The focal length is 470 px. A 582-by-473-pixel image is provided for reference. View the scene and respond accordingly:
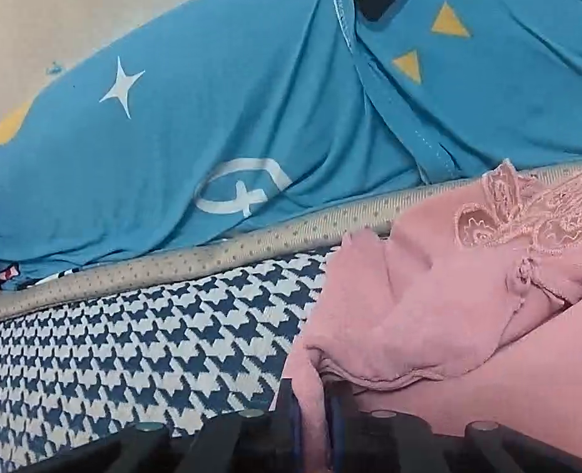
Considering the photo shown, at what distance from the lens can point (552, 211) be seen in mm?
173

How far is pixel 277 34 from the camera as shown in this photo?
0.269 m

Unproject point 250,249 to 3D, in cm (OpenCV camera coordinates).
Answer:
(-2.6, 0.8, 29.7)

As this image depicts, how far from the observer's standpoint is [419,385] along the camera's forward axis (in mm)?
142

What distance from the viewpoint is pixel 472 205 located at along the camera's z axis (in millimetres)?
216

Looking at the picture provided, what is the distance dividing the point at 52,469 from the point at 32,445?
21.6 cm

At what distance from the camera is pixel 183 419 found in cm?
20.5

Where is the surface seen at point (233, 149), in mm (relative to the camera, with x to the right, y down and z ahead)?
(-38, -57, 302)

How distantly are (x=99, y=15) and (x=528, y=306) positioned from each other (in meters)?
0.435

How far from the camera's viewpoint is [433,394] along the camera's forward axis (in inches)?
5.36

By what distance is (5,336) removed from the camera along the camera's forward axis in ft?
1.209

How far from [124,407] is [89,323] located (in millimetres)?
114

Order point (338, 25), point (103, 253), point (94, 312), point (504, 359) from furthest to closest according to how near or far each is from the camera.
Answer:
point (103, 253) → point (94, 312) → point (338, 25) → point (504, 359)

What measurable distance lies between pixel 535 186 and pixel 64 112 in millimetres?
356

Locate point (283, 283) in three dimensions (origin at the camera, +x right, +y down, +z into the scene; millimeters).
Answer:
(-4, 26, 259)

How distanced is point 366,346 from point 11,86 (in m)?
0.520

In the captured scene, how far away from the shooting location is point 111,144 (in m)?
0.342

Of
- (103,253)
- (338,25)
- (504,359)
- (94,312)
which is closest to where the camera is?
(504,359)

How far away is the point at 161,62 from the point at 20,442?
271 millimetres

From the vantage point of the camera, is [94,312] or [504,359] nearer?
[504,359]

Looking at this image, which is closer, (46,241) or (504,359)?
(504,359)

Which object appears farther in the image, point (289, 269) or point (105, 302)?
point (105, 302)

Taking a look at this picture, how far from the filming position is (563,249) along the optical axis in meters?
0.152
